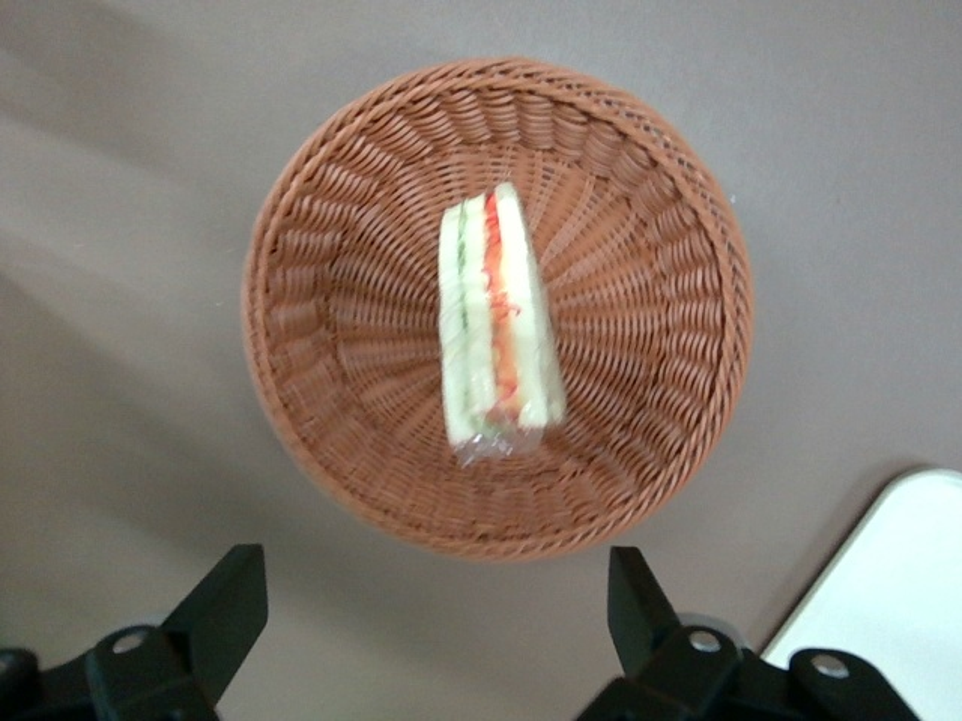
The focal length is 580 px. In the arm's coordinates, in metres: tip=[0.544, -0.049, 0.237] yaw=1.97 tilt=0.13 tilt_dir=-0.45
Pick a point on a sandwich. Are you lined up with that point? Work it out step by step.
Sandwich: pixel (496, 332)
Where the gripper would land: (479, 424)
Error right in the picture ≈ 0.007 m
Error up in the picture ≈ 0.038 m
Picture right, in the arm's axes = (cos(yaw), sin(yaw)) = (cos(1.97), sin(1.97)) = (-0.389, 0.921)
Picture up, in the arm's axes = (-sin(yaw), cos(yaw)) = (-0.921, -0.389)
Move = error right · picture right + error up · picture up = 0.007 · (-0.389, 0.921) + 0.038 · (-0.921, -0.389) = (-0.038, -0.008) m
Goal = tip + move = (0.544, -0.049) + (-0.038, -0.008) = (0.506, -0.057) m
Distance to move = √((-0.038)² + (-0.008)²) = 0.039 m
Lined up (within 0.02 m)? 0.039 ≥ 0.02, so no
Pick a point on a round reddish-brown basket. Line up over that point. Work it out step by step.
Round reddish-brown basket: pixel (332, 197)
Where the gripper would land: (479, 424)
Error right in the picture ≈ -0.095 m
Error up in the picture ≈ 0.105 m
Picture right, in the arm's axes = (cos(yaw), sin(yaw)) = (cos(1.97), sin(1.97)) = (-0.389, 0.921)
Picture up, in the arm's axes = (-sin(yaw), cos(yaw)) = (-0.921, -0.389)
Move = error right · picture right + error up · picture up = -0.095 · (-0.389, 0.921) + 0.105 · (-0.921, -0.389) = (-0.060, -0.128) m
Goal = tip + move = (0.544, -0.049) + (-0.060, -0.128) = (0.484, -0.177) m
Distance to move = √((-0.060)² + (-0.128)²) = 0.141 m
Lined up to begin with (within 0.02 m)? 0.141 ≥ 0.02, so no
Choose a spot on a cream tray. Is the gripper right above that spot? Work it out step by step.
Cream tray: pixel (902, 586)
Where the gripper would land: (479, 424)
Error right in the picture ≈ 0.287 m
Error up in the picture ≈ -0.164 m
Picture right, in the arm's axes = (cos(yaw), sin(yaw)) = (cos(1.97), sin(1.97)) = (-0.389, 0.921)
Picture up, in the arm's axes = (-sin(yaw), cos(yaw)) = (-0.921, -0.389)
Move = error right · picture right + error up · picture up = 0.287 · (-0.389, 0.921) + (-0.164) · (-0.921, -0.389) = (0.039, 0.328) m
Goal = tip + move = (0.544, -0.049) + (0.039, 0.328) = (0.583, 0.279) m
Distance to move = √(0.039² + 0.328²) = 0.330 m
Lined up (within 0.02 m)? 0.330 ≥ 0.02, so no
